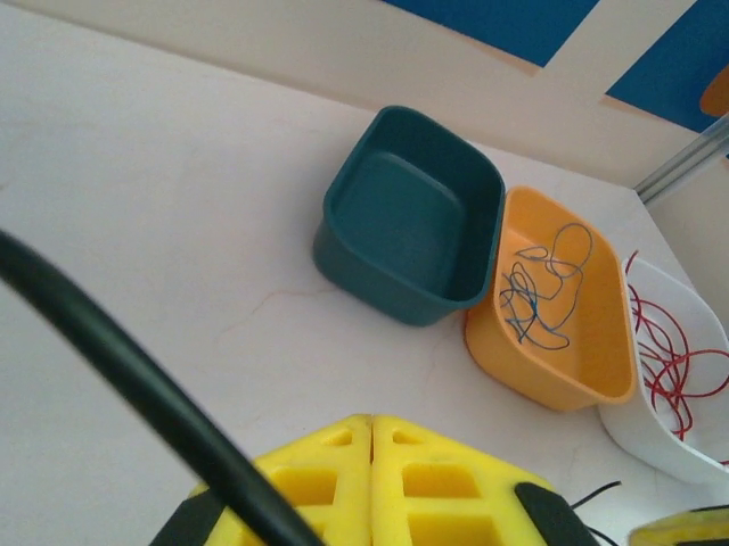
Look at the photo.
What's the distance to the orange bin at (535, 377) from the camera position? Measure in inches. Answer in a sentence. Looking through the camera, the orange bin at (535, 377) is about 15 inches away.
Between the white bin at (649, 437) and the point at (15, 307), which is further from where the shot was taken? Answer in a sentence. Comparing the point at (15, 307) with the white bin at (649, 437), the object at greater depth is the white bin at (649, 437).
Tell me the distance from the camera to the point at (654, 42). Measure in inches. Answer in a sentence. From the lens, the point at (654, 42) is about 23 inches away.
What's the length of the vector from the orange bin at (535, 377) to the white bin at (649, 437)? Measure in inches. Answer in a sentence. Taking depth into account, the orange bin at (535, 377) and the white bin at (649, 437) are 5 inches apart.
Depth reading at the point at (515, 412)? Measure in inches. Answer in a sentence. Judging by eye, the point at (515, 412) is 16 inches from the camera.
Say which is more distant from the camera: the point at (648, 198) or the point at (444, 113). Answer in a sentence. When the point at (648, 198) and the point at (444, 113) are compared by camera distance, the farther is the point at (648, 198).
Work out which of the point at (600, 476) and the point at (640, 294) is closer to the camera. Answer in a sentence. For the point at (600, 476) versus the point at (640, 294), closer to the camera is the point at (600, 476).
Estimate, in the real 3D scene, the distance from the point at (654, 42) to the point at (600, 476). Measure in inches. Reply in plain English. Straight-line distance, the point at (654, 42) to the point at (600, 476): 22 inches.
